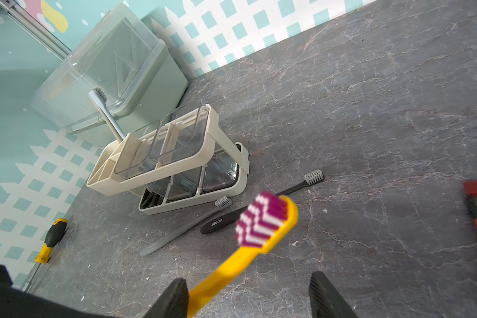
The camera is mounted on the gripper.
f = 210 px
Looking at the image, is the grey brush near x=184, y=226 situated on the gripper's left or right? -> Left
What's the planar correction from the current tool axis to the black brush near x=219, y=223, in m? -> Left: 0.037 metres; down: 0.096 metres
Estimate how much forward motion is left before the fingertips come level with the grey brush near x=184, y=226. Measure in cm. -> 19.6 centimetres
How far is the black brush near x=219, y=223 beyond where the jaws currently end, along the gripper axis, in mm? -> 169 millimetres
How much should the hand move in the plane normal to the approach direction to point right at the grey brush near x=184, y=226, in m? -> Left: 0.097 metres; down: 0.124 metres
